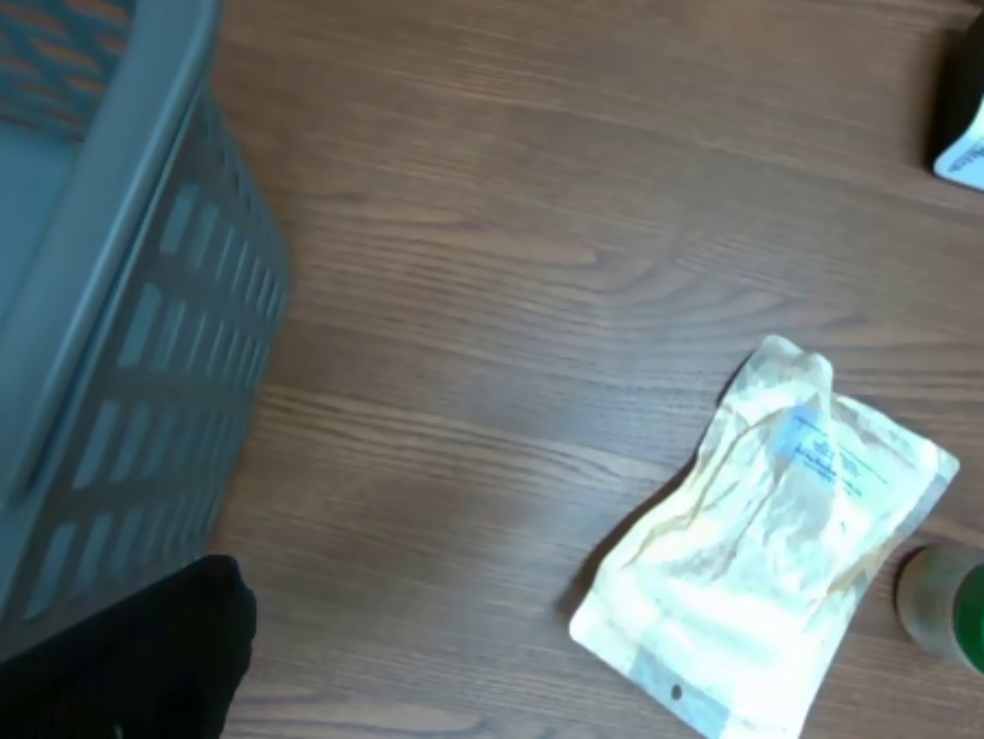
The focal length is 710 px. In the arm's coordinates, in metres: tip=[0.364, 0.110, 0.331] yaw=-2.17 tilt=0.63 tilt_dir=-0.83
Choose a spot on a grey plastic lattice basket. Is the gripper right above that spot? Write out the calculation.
Grey plastic lattice basket: pixel (93, 325)
Going straight down, the gripper lands at: (502, 490)
Gap right in the picture ≈ -0.108 m
Gap up in the picture ≈ 0.048 m
Picture right, in the arm's axes = (cos(yaw), sin(yaw)) = (cos(-2.17), sin(-2.17)) = (-0.564, -0.826)
Picture up, in the arm's axes = (-sin(yaw), cos(yaw)) = (0.826, -0.564)
Move = gap right × picture right + gap up × picture up = -0.108 × (-0.564, -0.826) + 0.048 × (0.826, -0.564) = (0.101, 0.062) m
Goal = tip + move = (0.364, 0.110) + (0.101, 0.062) = (0.465, 0.172) m
Distance to move = √(0.101² + 0.062²) = 0.119 m
Lined up (within 0.02 m)? 0.119 ≥ 0.02, so no
